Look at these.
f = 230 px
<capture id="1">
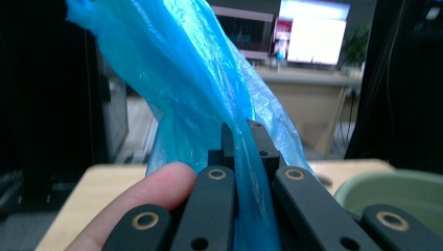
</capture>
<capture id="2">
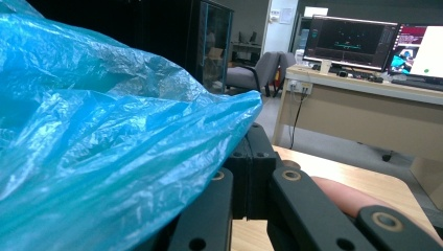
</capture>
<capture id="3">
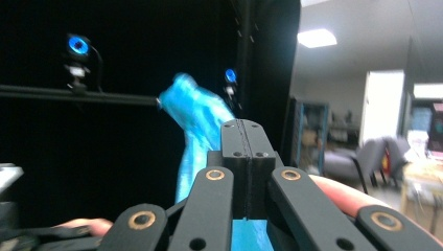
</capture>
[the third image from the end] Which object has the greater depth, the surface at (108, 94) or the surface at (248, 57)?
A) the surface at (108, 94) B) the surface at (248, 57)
B) the surface at (248, 57)
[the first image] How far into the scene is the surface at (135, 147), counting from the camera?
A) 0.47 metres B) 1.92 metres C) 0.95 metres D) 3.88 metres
B) 1.92 metres
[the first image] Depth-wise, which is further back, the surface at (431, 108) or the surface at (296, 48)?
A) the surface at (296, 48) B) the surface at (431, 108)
A) the surface at (296, 48)
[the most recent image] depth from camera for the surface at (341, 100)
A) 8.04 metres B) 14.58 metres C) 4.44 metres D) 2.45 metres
C) 4.44 metres
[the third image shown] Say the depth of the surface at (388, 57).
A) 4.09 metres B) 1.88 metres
A) 4.09 metres
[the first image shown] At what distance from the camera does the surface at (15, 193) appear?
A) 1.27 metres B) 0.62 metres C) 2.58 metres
A) 1.27 metres
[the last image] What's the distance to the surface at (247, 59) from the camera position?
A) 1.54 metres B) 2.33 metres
A) 1.54 metres
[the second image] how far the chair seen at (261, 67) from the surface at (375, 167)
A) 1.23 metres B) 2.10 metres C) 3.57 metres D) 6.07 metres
B) 2.10 metres
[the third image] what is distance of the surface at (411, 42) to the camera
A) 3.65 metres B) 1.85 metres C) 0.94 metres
A) 3.65 metres
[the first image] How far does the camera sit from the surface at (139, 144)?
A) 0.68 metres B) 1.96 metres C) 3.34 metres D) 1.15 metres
B) 1.96 metres
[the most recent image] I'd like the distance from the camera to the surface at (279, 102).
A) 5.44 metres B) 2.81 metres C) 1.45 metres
C) 1.45 metres
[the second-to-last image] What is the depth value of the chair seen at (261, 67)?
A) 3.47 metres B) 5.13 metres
A) 3.47 metres
